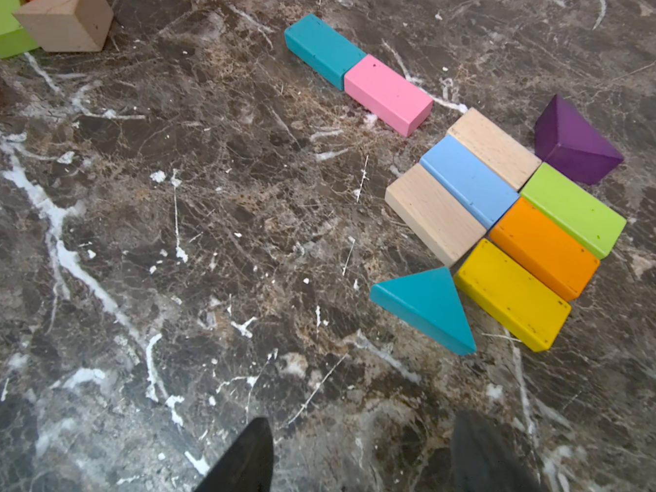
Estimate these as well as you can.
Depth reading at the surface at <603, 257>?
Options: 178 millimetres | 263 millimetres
178 millimetres
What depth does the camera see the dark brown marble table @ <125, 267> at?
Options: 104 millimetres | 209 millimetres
209 millimetres
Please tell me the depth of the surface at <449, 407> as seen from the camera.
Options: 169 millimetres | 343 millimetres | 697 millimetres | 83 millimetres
169 millimetres
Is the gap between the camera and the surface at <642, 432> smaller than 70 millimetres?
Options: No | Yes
No
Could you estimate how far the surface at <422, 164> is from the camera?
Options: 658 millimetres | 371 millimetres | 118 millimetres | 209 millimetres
209 millimetres
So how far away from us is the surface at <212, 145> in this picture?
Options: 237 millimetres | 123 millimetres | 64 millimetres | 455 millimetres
237 millimetres
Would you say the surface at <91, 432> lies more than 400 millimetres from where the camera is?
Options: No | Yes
No
